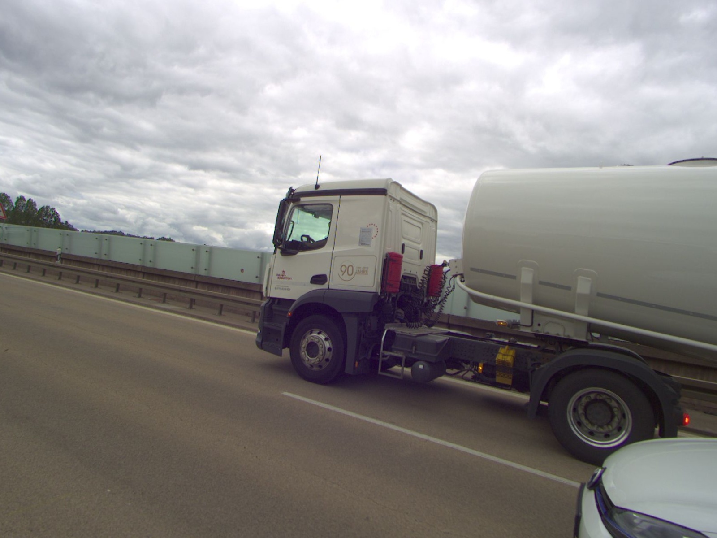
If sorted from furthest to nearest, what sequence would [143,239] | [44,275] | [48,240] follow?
[48,240], [44,275], [143,239]

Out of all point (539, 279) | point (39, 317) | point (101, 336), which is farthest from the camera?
point (39, 317)

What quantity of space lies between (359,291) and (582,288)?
2.80 metres

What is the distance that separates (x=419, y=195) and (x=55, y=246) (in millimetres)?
20257

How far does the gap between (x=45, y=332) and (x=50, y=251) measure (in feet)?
51.8

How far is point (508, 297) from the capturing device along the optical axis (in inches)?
227

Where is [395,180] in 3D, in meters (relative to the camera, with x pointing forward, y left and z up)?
(6.26, -0.52, 1.19)

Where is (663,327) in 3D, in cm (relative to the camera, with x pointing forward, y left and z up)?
(501, -338, -63)

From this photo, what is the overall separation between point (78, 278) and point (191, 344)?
465 inches

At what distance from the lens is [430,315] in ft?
24.6

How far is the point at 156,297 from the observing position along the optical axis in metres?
16.1

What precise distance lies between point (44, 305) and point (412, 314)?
963 centimetres

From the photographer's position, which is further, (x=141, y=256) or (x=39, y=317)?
(x=141, y=256)

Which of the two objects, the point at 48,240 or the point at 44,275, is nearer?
the point at 44,275

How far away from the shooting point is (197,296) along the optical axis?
13.2 meters

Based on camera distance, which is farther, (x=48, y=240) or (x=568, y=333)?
(x=48, y=240)

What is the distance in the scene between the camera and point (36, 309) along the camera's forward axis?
9.88 meters

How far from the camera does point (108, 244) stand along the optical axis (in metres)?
17.7

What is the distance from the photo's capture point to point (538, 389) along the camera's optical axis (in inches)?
222

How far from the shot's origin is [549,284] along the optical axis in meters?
5.46

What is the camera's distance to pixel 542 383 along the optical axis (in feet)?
18.4

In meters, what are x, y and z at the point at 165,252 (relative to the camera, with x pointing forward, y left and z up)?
(16.04, 7.12, 0.58)

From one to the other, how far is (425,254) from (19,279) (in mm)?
17610
